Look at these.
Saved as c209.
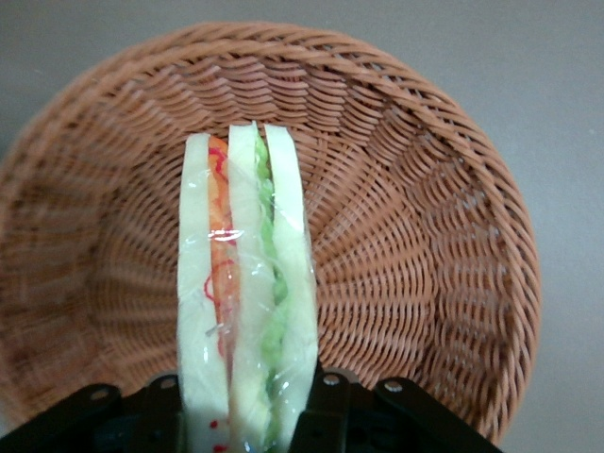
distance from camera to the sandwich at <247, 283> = 122 mm
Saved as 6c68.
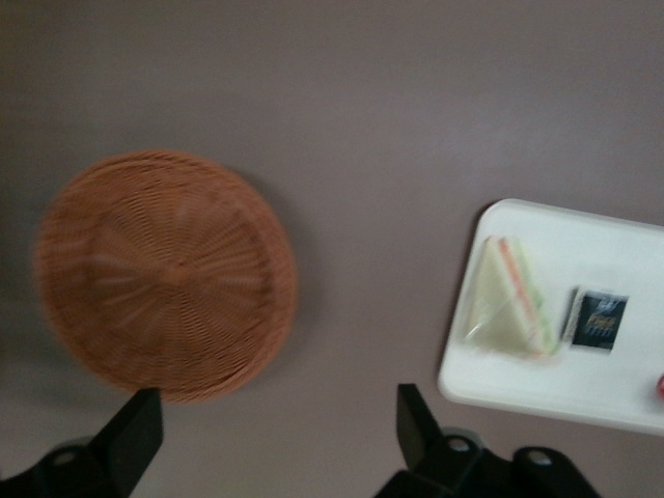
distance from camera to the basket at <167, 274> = 487 mm
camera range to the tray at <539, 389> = 533 mm
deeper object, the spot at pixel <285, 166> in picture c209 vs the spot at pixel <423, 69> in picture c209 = The spot at pixel <423, 69> in picture c209
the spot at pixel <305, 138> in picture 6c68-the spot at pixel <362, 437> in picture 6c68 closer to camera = The spot at pixel <305, 138> in picture 6c68
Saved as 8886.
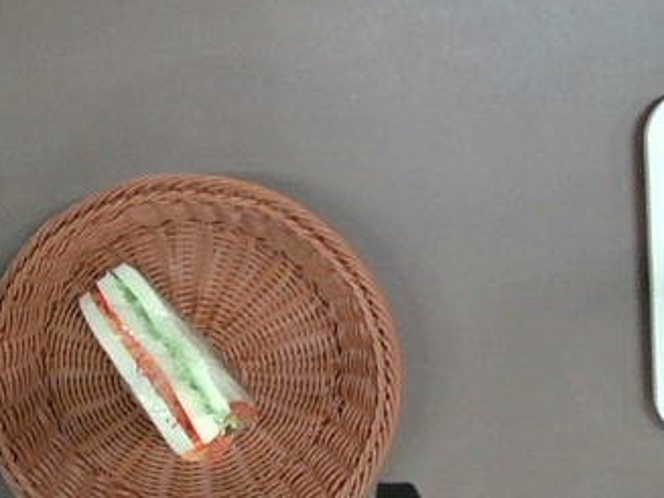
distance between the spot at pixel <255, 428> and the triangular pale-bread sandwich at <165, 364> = 128 mm
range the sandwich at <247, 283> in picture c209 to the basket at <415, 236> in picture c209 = 133 mm
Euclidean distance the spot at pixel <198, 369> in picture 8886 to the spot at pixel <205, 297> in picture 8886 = 89 mm
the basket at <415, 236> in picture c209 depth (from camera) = 222 mm
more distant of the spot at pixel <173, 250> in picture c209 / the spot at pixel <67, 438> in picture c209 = The spot at pixel <173, 250> in picture c209
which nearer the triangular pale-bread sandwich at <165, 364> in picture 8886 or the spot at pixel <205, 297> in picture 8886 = The triangular pale-bread sandwich at <165, 364> in picture 8886
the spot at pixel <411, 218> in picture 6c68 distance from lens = 485 mm
